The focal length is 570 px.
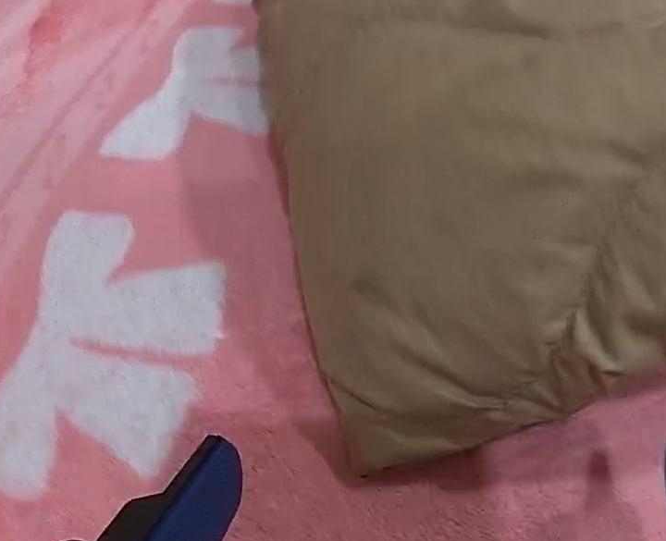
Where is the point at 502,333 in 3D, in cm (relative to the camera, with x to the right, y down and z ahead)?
(3.6, 1.4, 11.8)

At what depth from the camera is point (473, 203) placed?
12.2cm

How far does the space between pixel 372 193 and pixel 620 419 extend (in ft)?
0.310

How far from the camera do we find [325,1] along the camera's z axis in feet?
0.532

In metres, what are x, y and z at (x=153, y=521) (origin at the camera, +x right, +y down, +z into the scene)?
(-0.032, 0.041, 0.086)

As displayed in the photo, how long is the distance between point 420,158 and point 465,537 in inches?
3.79

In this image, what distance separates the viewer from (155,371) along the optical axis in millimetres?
178

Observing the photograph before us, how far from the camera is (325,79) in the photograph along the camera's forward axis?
15.2cm

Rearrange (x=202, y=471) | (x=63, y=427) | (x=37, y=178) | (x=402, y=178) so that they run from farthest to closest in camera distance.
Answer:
(x=37, y=178), (x=63, y=427), (x=402, y=178), (x=202, y=471)

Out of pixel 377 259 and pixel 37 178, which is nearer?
pixel 377 259

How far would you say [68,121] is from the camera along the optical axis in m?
0.284

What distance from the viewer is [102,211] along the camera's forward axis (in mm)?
229

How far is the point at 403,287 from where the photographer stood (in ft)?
0.423

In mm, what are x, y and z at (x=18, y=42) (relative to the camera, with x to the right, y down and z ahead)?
(-227, -154, 332)

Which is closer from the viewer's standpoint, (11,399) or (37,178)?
(11,399)

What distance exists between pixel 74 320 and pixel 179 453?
0.071 metres

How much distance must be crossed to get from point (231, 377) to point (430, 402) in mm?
71

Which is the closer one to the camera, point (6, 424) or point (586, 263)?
point (586, 263)

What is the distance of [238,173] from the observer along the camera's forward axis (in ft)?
0.759

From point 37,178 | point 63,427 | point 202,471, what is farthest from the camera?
point 37,178

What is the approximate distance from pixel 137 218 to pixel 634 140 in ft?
0.606

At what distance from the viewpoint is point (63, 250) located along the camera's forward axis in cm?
21.9

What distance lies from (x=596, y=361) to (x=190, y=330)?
12.8 cm
